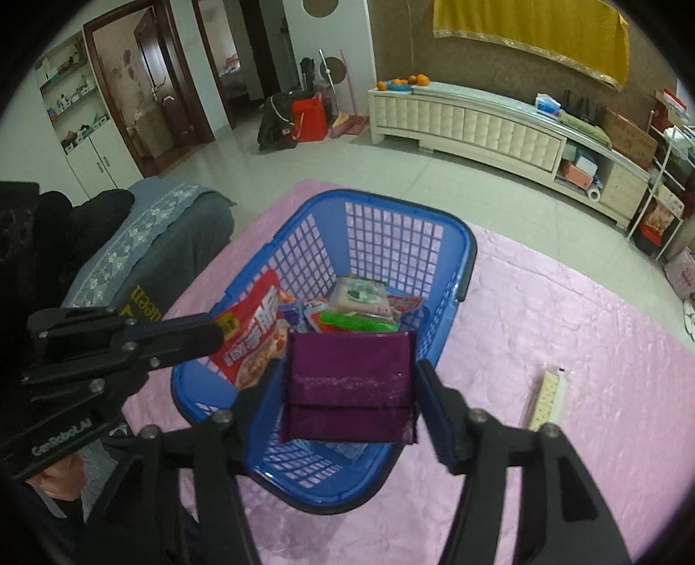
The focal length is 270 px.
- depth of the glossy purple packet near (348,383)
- 10.6 centimetres
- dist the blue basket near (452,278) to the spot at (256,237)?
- 34.8 centimetres
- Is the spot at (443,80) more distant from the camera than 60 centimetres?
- yes
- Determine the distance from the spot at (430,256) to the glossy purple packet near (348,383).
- 19.8 centimetres
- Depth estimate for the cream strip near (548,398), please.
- 21.4 centimetres
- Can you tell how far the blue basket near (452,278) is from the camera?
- 19.8 centimetres
